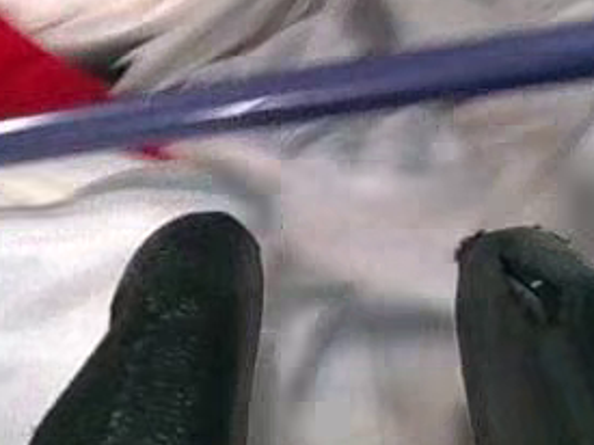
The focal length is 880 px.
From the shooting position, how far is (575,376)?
0.224ft

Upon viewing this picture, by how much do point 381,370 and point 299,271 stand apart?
2.3 centimetres

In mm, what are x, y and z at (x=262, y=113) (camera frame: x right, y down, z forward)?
(-5, -14, 109)

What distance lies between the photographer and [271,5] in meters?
0.215

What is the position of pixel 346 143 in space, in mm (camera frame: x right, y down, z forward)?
(10, -16, 177)

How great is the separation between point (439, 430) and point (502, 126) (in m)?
0.065

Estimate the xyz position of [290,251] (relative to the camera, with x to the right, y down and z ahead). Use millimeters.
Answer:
(-2, 5, 152)

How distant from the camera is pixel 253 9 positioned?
216mm

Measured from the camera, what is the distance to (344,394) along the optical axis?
0.128 meters

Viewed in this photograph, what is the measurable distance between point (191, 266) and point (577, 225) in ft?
0.285

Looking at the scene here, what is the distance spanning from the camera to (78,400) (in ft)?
0.217

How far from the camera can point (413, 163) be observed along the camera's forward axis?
169mm

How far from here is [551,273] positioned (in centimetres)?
8.2

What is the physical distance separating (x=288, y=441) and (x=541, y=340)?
0.187ft

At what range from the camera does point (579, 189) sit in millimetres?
150

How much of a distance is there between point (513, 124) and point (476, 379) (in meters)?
0.084

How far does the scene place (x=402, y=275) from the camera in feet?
0.479
